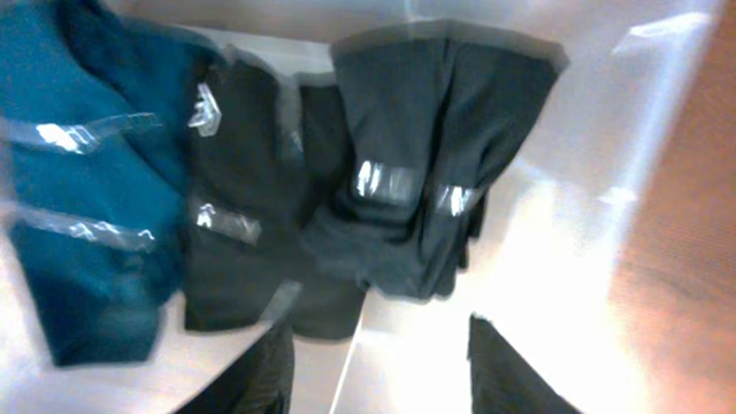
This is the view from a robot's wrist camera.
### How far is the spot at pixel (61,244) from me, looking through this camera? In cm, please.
23.9 cm.

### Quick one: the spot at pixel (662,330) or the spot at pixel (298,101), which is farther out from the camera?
The spot at pixel (662,330).

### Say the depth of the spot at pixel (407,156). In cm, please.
19.1 cm.

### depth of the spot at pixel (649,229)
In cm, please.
27.1 cm.

